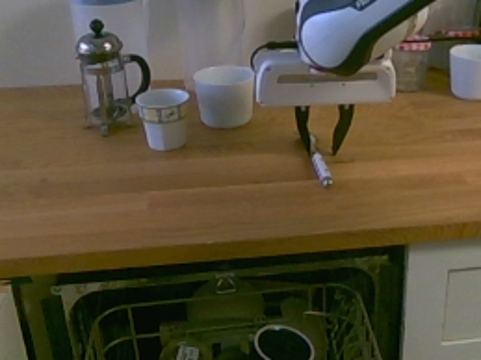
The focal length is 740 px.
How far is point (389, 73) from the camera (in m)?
1.037
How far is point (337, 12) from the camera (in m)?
0.826
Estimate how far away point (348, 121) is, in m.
1.098
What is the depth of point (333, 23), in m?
0.832
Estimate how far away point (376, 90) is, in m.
1.060
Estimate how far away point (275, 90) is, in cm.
104.3
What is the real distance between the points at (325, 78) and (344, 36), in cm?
21.5
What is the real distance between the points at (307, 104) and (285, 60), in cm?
8.4
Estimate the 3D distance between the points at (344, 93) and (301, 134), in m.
0.095
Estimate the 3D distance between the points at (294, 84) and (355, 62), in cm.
20.7
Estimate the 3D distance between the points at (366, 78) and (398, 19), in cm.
26.1
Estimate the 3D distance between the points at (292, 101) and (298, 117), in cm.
3.6
